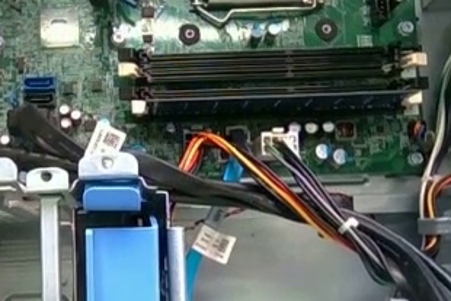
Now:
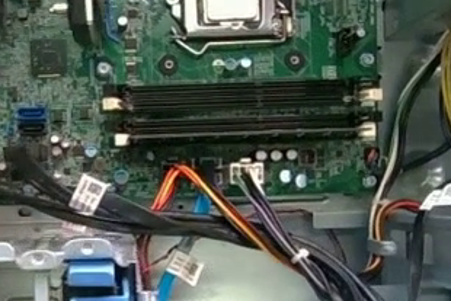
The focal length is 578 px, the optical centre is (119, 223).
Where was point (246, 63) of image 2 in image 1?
[274, 30]
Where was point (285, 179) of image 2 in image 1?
[322, 155]
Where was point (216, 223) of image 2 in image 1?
[249, 191]
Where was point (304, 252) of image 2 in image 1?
[353, 221]
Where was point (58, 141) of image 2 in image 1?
[68, 112]
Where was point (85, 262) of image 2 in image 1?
[104, 183]
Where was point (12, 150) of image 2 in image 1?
[16, 113]
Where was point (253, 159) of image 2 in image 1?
[286, 129]
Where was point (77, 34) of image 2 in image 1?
out of view
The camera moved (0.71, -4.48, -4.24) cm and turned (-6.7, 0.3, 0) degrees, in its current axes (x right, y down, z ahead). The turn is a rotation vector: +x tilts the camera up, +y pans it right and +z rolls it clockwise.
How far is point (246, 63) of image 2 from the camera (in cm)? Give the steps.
Same point in image 1: (274, 30)
Lens distortion: small
Without the rotation = (274, 30) rotated by (6.7, -0.3, 0) degrees = (278, -48)
Shift in y = -48 - 63 = -111 px
Pixels from centre = -48 - 223 = -271 px
Depth = (focal length * move down - pixels from centre * move ahead) / shift = (578 * (-4.48) - (-271) * (-4.24)) / (-111) = (-2589.44 - 1149.04) / (-111) = -3738.48 / (-111) = 33.7 cm
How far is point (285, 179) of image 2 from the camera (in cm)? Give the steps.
Same point in image 1: (322, 155)
Lens distortion: small
Without the rotation = (322, 155) rotated by (6.7, -0.3, 0) degrees = (323, 85)
Shift in y = 85 - 179 = -94 px
Pixels from centre = 85 - 223 = -138 px
Depth = (focal length * move down - pixels from centre * move ahead) / shift = (578 * (-4.48) - (-138) * (-4.24)) / (-94) = (-2589.44 - 585.12) / (-94) = -3174.56 / (-94) = 33.8 cm
